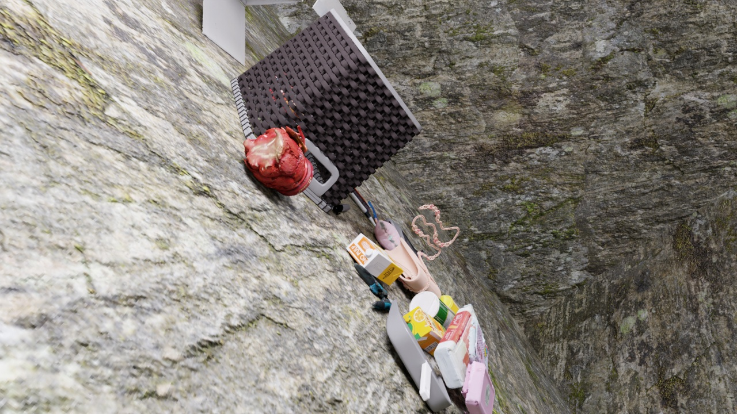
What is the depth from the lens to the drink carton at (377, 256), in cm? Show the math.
Edges: (352, 240), (395, 279)
Actual size across the line of sight ≈ 11.1 cm
Apparent size = sqrt((395 - 352)^2 + (279 - 240)^2) = 58 px
Focal length ≈ 530 px
Distance = focal length * actual size / apparent size = 530 * 11.1 / 58 = 101.4 cm
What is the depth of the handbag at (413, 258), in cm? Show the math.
Edges: (433, 204), (408, 289)
Actual size across the line of sight ≈ 20.0 cm
Apparent size = sqrt((433 - 408)^2 + (289 - 204)^2) = 89 px
Distance = focal length * actual size / apparent size = 530 * 20.0 / 89 = 119.1 cm
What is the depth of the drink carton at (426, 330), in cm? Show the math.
Edges: (405, 314), (436, 346)
Actual size across the line of sight ≈ 8.7 cm
Apparent size = sqrt((436 - 405)^2 + (346 - 314)^2) = 45 px
Distance = focal length * actual size / apparent size = 530 * 8.7 / 45 = 102.5 cm
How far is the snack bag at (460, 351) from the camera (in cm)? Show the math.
Edges: (471, 304), (450, 388)
Actual size across the line of sight ≈ 16.5 cm
Apparent size = sqrt((471 - 450)^2 + (388 - 304)^2) = 87 px
Distance = focal length * actual size / apparent size = 530 * 16.5 / 87 = 100.5 cm
